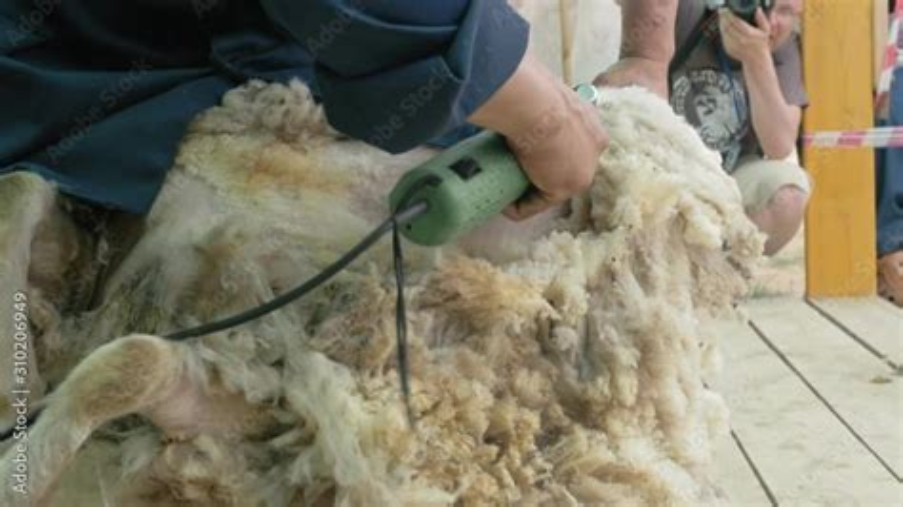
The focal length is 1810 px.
the green shearing clipper real width ... 0.07 metres
the green shearing clipper z distance from camera ... 1.45 metres
